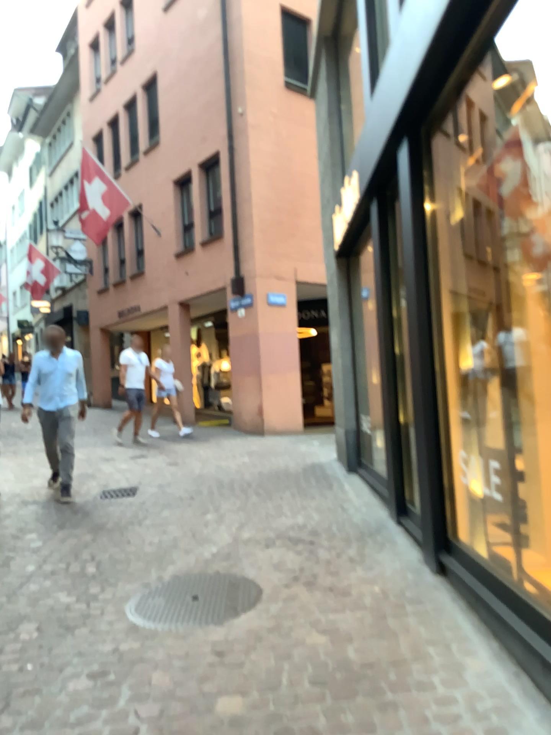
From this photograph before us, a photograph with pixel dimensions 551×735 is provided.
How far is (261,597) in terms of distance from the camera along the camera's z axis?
3133 mm

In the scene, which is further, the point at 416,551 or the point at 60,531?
the point at 60,531

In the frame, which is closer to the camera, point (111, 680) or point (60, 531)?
point (111, 680)

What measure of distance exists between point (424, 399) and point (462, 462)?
1.88 ft

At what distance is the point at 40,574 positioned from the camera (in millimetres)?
3729

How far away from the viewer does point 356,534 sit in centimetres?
409

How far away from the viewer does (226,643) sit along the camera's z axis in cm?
266

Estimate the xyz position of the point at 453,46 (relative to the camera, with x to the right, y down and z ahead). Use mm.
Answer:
(827, -1447, 2807)

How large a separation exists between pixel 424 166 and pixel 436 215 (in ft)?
0.92

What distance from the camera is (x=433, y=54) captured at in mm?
2879

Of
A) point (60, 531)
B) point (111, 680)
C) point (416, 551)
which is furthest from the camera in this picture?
point (60, 531)

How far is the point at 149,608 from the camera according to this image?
120 inches

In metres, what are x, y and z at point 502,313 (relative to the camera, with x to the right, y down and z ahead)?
(1.32, -0.27, 3.51)

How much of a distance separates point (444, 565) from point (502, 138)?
2.41 m

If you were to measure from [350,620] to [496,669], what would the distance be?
0.70 meters

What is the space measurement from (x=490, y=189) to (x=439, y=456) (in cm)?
155

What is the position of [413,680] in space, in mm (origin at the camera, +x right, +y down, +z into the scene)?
(515, 1188, 2252)

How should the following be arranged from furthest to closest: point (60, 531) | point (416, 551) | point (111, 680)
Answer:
point (60, 531)
point (416, 551)
point (111, 680)

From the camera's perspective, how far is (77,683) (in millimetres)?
2396

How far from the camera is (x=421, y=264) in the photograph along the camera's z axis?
11.3 ft

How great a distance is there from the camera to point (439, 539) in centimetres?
328

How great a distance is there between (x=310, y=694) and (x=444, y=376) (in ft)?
5.47

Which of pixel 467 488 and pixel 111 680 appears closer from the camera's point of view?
pixel 111 680
